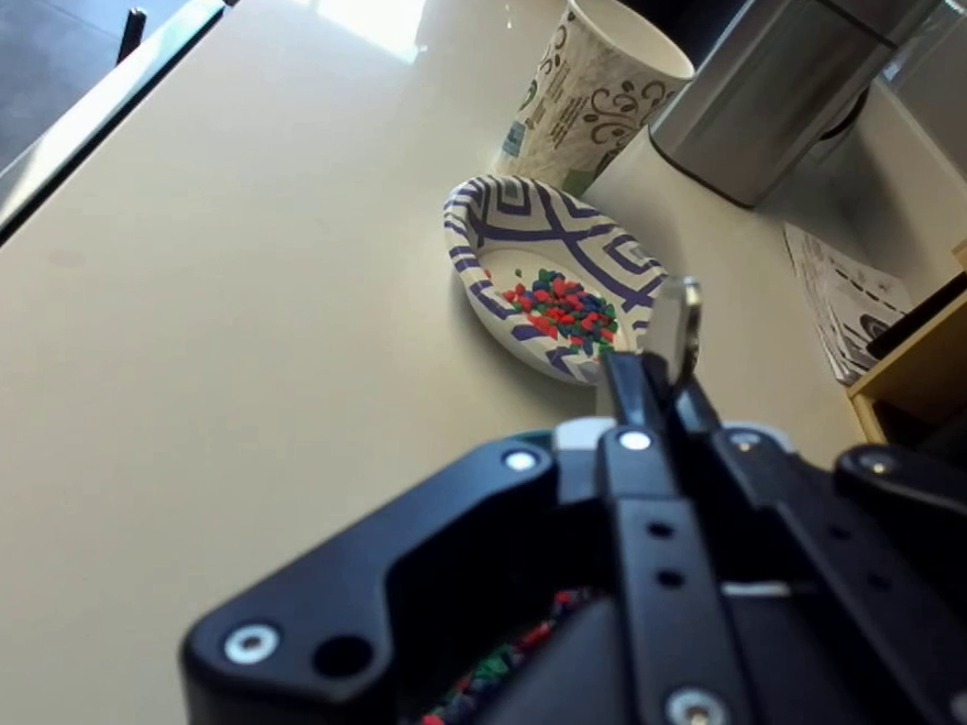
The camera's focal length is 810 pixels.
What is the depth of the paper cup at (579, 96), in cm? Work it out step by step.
Actual span ≈ 7.1 cm
Edge pixels: (534, 77), (645, 125)
Span in pixels = √((645 − 534)² + (125 − 77)²) = 121 px
Depth = focal length × actual span ÷ span in pixels = 810 × 7.1 ÷ 121 = 47.5 cm
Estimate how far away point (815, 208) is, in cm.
81.7
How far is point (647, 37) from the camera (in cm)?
49.1
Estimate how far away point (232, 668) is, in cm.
8.2
